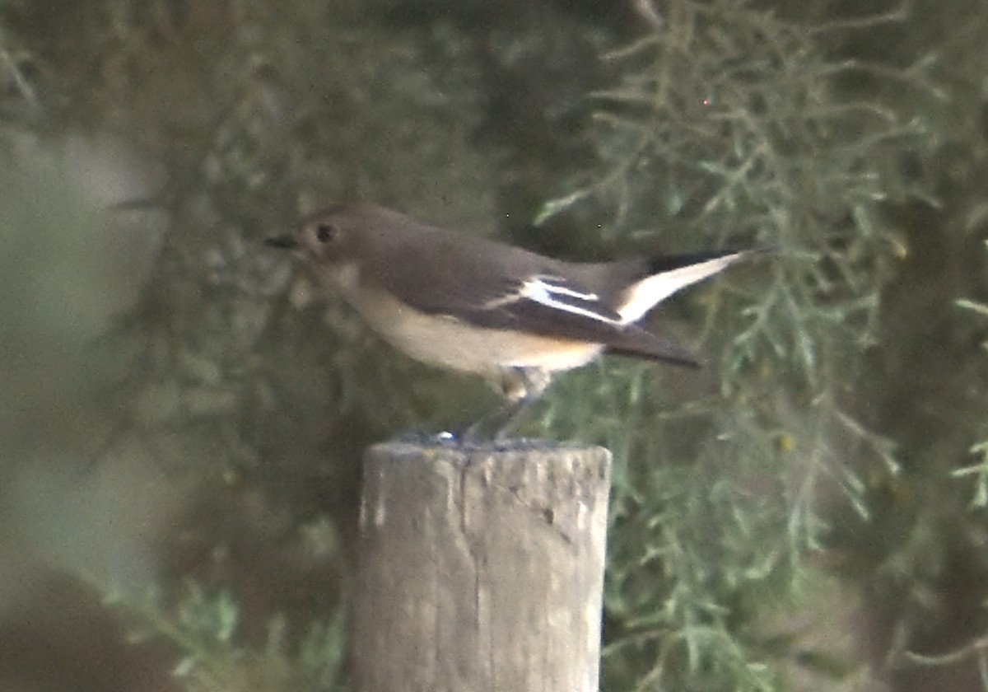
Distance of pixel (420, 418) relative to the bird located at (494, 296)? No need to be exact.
roughly 8 centimetres
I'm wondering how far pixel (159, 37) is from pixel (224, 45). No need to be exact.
roughly 2 centimetres
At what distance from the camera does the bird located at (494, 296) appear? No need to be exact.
roughly 48 centimetres
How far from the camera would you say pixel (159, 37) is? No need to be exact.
roughly 55 centimetres
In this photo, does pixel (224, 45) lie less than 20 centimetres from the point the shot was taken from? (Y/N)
N
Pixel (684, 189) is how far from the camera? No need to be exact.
roughly 53 centimetres
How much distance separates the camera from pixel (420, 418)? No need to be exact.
roughly 56 centimetres
